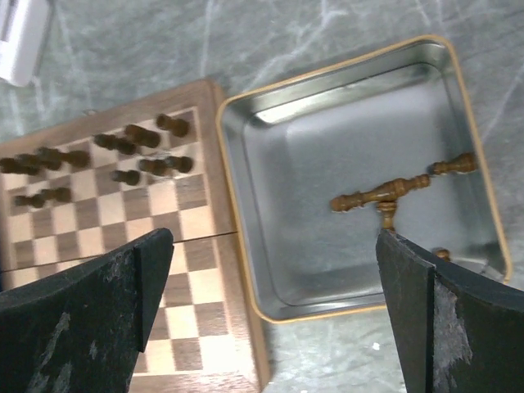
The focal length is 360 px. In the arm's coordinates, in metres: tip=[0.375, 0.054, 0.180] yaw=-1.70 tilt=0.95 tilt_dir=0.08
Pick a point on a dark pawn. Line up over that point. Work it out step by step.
Dark pawn: at (125, 176)
Going straight down, the gripper lands at: (335, 224)
Gap right in the image ≈ -0.190 m
Gap up in the image ≈ 0.044 m
Image right, in the arm's axes = (cos(yaw), sin(yaw)) = (cos(-1.70), sin(-1.70)) = (-0.129, -0.992)
Image up, in the arm's axes = (-sin(yaw), cos(yaw)) = (0.992, -0.129)
Move = gap right × image right + gap up × image up = -0.190 × (-0.129, -0.992) + 0.044 × (0.992, -0.129) = (0.068, 0.183) m
New position = tip + move = (0.375, 0.054) + (0.068, 0.183) = (0.443, 0.237) m
Length of the move = √(0.068² + 0.183²) = 0.195 m
Lined up already (within 0.02 m)? 0.195 ≥ 0.02, so no
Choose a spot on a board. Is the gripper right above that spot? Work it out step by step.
Board: at (205, 355)
Going straight down, the gripper lands at: (335, 224)
Gap right in the image ≈ -0.116 m
Gap up in the image ≈ -0.119 m
Image right, in the arm's axes = (cos(yaw), sin(yaw)) = (cos(-1.70), sin(-1.70)) = (-0.129, -0.992)
Image up, in the arm's axes = (-sin(yaw), cos(yaw)) = (0.992, -0.129)
Move = gap right × image right + gap up × image up = -0.116 × (-0.129, -0.992) + (-0.119) × (0.992, -0.129) = (-0.103, 0.130) m
New position = tip + move = (0.375, 0.054) + (-0.103, 0.130) = (0.272, 0.184) m
Length of the move = √((-0.103)² + 0.130²) = 0.166 m
Lined up (within 0.02 m)? 0.166 ≥ 0.02, so no
